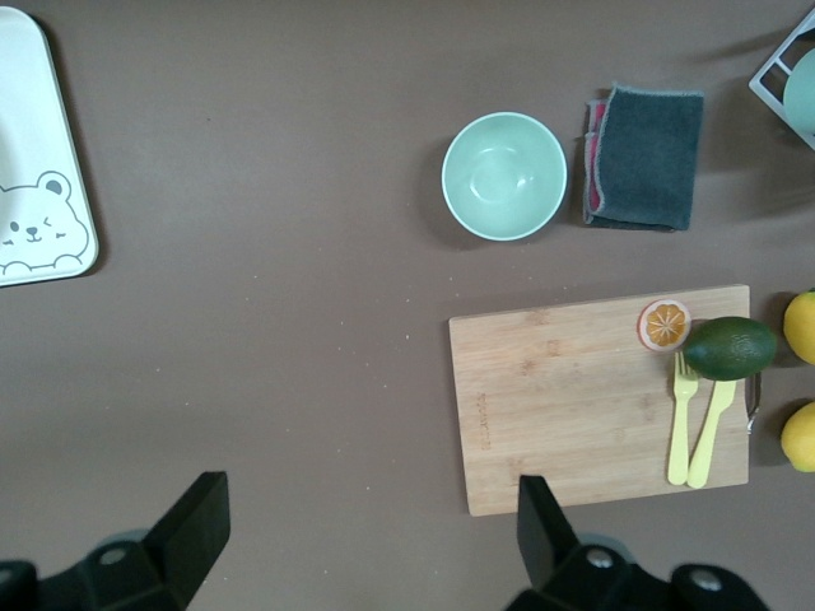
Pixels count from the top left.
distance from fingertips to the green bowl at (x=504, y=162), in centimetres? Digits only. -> 40.8
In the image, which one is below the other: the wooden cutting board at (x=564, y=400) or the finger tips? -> the finger tips
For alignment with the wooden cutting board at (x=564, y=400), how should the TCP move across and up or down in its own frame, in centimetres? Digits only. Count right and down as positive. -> (18.5, 8.7)
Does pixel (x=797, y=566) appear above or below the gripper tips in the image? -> below
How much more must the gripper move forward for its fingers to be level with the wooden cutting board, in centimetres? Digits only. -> 37.3
